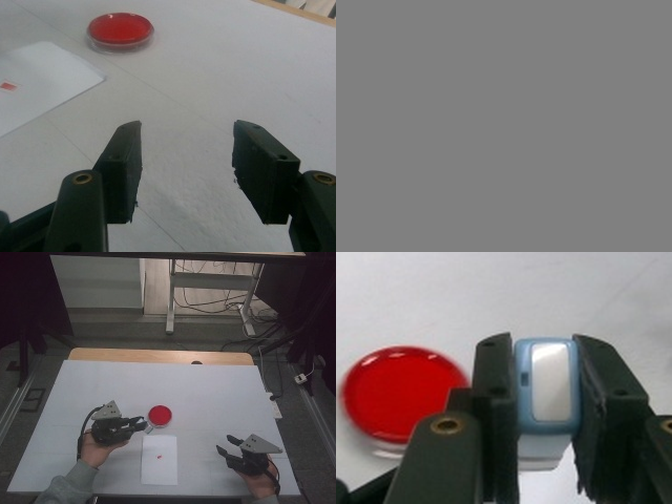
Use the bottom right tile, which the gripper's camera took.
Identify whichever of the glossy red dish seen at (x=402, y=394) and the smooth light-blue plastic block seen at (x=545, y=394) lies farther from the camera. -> That would be the glossy red dish.
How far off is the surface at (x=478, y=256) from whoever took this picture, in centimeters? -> Maybe 38 cm.
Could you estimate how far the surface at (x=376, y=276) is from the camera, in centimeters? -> 33 cm from the camera.
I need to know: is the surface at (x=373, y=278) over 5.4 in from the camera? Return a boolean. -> True
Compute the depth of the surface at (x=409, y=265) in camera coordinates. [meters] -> About 0.35 m.
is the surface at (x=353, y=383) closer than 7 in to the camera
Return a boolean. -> False
